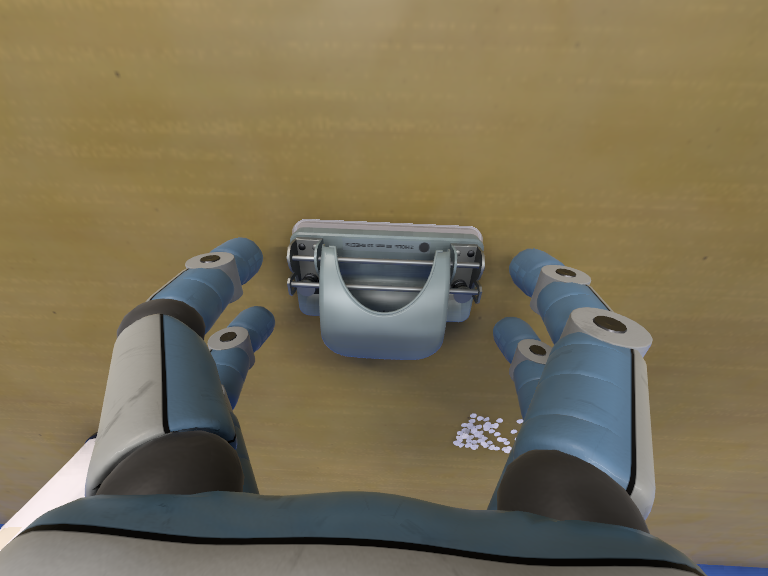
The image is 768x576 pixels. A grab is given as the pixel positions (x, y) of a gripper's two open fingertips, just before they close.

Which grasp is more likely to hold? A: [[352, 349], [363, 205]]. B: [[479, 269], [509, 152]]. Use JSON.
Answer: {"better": "A", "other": "finger_hits_object"}

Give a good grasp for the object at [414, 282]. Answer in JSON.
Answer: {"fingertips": [[449, 323], [462, 225]]}

